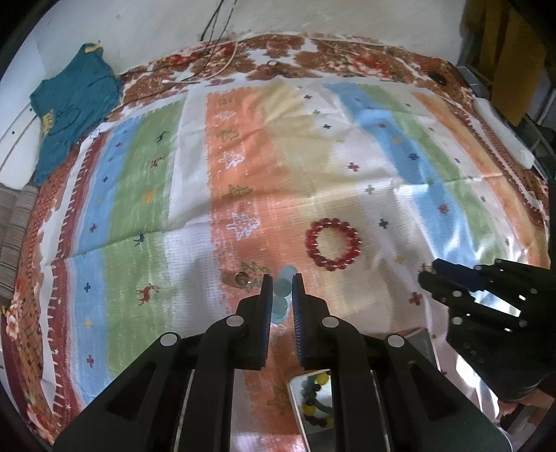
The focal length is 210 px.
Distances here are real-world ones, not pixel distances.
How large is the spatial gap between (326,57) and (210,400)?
33.61 inches

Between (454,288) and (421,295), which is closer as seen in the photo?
(454,288)

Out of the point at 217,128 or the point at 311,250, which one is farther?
the point at 217,128

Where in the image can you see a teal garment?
(74,101)

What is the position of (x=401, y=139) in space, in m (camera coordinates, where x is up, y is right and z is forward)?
(0.189, 0.252, 0.372)

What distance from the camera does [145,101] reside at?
45.7 centimetres

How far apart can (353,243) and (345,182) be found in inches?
3.87

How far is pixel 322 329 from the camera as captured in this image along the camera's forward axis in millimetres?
74

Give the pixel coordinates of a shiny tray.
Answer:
[299,400]

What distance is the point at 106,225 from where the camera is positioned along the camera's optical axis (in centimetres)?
26.8

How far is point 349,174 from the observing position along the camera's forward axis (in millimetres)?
322

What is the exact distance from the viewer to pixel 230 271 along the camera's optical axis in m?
0.25

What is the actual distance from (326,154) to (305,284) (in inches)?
8.58

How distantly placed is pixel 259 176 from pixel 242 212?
0.07 metres

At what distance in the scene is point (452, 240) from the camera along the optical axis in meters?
0.27

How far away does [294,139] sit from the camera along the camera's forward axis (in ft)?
1.17

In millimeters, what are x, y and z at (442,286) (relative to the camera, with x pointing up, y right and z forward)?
(-45, 127, 129)

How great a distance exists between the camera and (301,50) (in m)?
0.56

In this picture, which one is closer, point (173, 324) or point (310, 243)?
point (173, 324)
